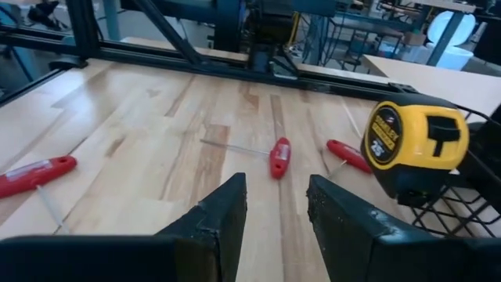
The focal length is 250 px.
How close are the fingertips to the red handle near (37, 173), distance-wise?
265 mm
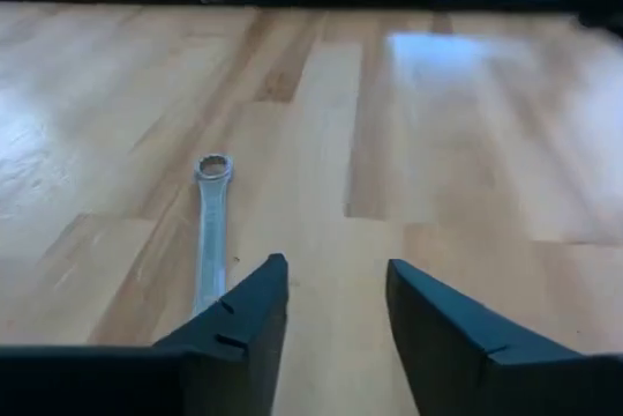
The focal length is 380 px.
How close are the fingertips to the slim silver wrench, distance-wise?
137 mm
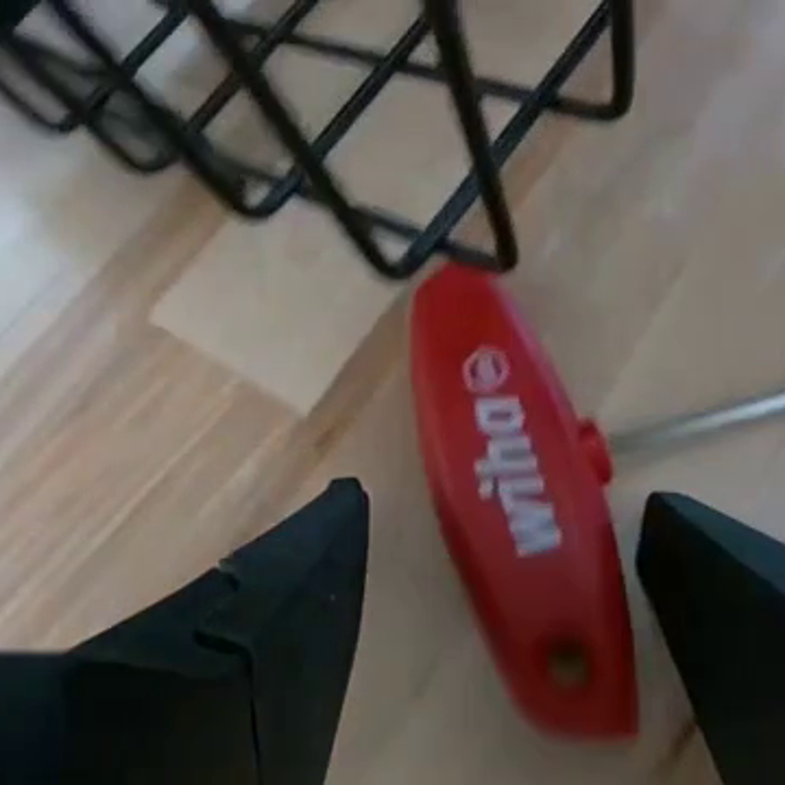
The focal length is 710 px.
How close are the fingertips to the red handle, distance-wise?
22 mm
